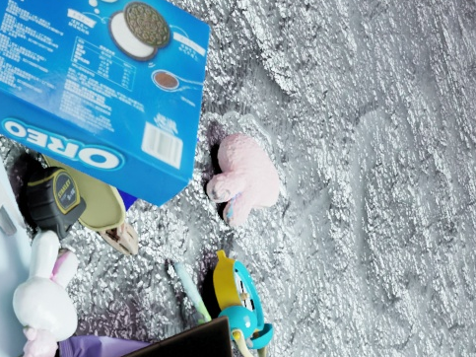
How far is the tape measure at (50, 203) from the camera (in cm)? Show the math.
Opposite edges: (60, 167), (60, 239)
Actual size: about 6.6 cm
Size in the image = 239 - 167 = 72 px
Focal length: about 900 px
Distance = focal length * actual size / size in the image = 900 * 6.6 / 72 = 82.5 cm
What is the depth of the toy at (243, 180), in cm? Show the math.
Opposite edges: (224, 136), (268, 207)
Actual size: about 10.0 cm
Size in the image = sqrt((268 - 224)^2 + (207 - 136)^2) = 84 px
Distance = focal length * actual size / size in the image = 900 * 10.0 / 84 = 107.1 cm
